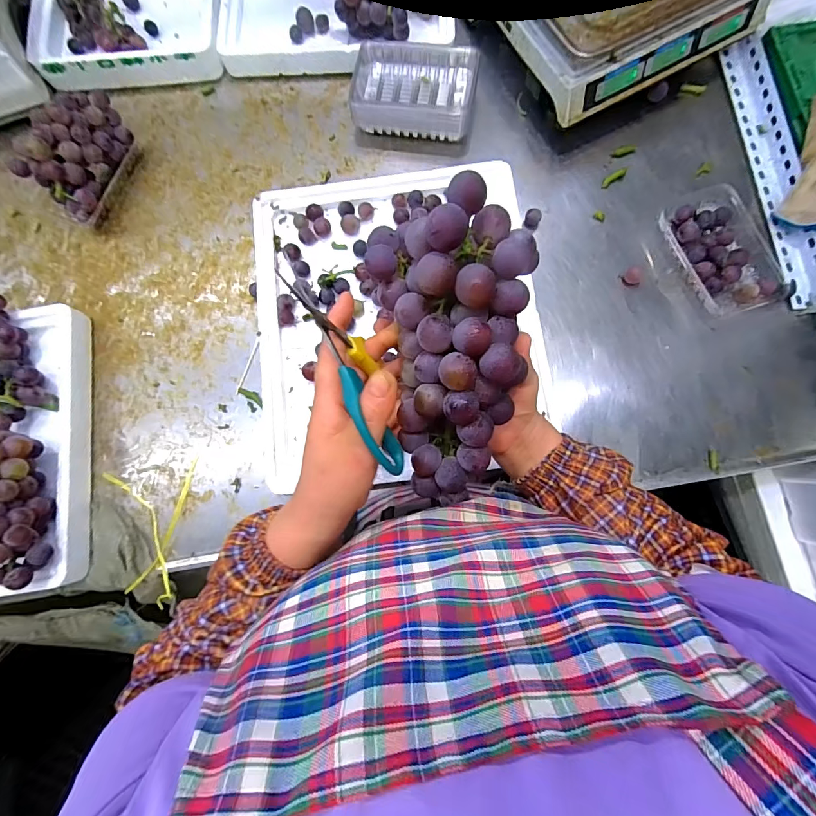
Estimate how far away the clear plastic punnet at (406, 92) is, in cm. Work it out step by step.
Edge pixels: (349, 92), (474, 92)
Physical span ≈ 19.4 cm
Span in the image = 474 - 349 = 125 px
Focal length ≈ 390 px
Depth = focal length * physical span / span in the image = 390 * 19.4 / 125 = 60.5 cm
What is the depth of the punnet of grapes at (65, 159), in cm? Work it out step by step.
Edge pixels: (36, 109), (129, 176)
Physical span ≈ 17.2 cm
Span in the image = sqrt((129 - 36)^2 + (176 - 109)^2) = 115 px
Depth = focal length * physical span / span in the image = 390 * 17.2 / 115 = 58.3 cm
